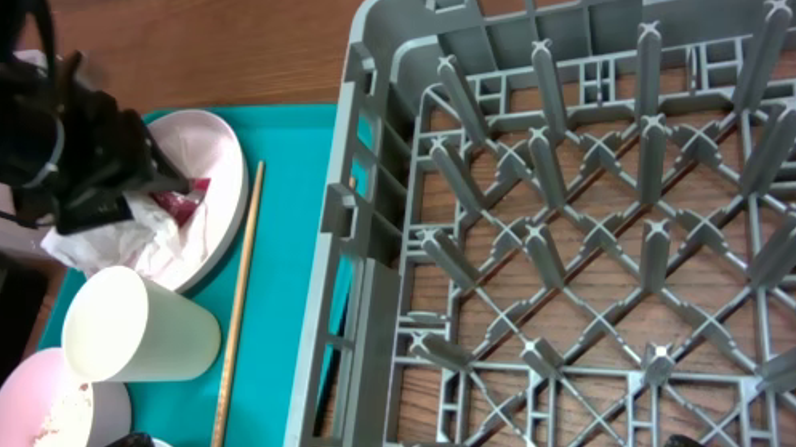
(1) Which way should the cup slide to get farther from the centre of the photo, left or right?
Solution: Left.
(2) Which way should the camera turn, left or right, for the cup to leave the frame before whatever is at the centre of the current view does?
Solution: Right.
